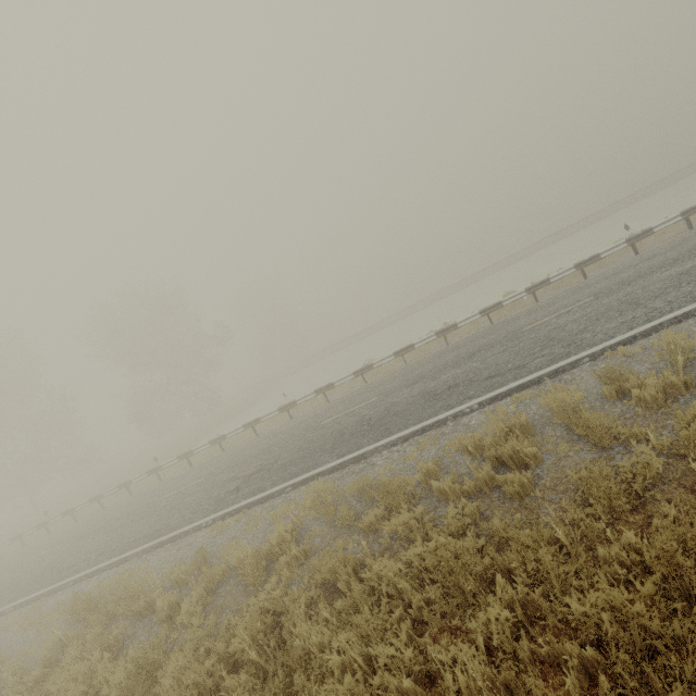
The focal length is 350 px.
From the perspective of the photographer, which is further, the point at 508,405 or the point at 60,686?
the point at 508,405

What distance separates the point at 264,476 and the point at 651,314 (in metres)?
10.4

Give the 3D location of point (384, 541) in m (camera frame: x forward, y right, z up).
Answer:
(5.09, 0.53, -2.82)

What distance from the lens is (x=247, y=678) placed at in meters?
3.93

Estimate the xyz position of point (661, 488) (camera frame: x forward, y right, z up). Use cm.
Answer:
(393, 354, -159)

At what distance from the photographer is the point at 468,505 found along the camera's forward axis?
4.84m

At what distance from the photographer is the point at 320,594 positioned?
4934 mm

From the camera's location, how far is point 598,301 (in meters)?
10.0

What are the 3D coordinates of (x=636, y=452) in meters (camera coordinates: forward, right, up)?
(4.45, 3.69, -1.34)

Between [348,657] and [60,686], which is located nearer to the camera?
[348,657]

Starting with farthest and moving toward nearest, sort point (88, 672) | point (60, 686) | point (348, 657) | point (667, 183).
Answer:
point (667, 183) → point (88, 672) → point (60, 686) → point (348, 657)

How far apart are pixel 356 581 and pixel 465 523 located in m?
1.63

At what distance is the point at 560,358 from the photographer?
7855 mm

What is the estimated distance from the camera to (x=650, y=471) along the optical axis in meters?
3.96

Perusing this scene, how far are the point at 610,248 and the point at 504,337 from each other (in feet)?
21.8

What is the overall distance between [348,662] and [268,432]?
13.2 meters

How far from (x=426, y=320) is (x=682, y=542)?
33.7m

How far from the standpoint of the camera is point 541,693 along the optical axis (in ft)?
9.21

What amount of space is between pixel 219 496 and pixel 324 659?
7.72 meters

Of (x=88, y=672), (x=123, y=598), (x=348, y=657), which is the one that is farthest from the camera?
(x=123, y=598)
